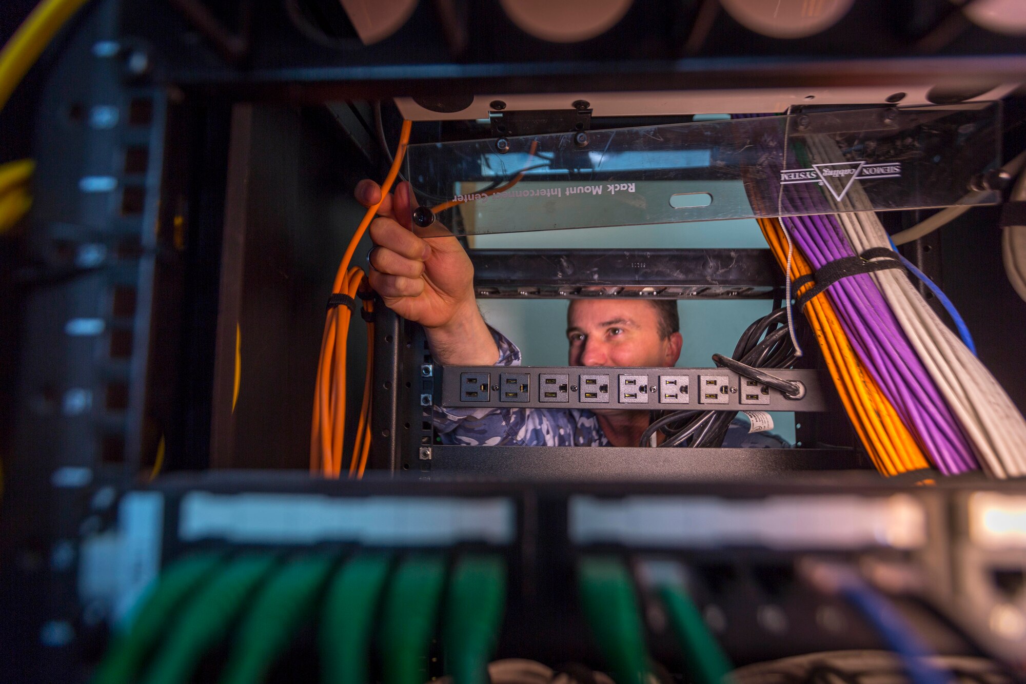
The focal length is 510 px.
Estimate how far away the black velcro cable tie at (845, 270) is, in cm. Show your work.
Opposite edges: (795, 293), (896, 252)
Physical size ≈ 13.4 cm
Size in the image = √((896 - 795)² + (293 - 252)²) = 109 px
Distance = focal length × physical size / size in the image = 510 × 13.4 / 109 = 62.7 cm
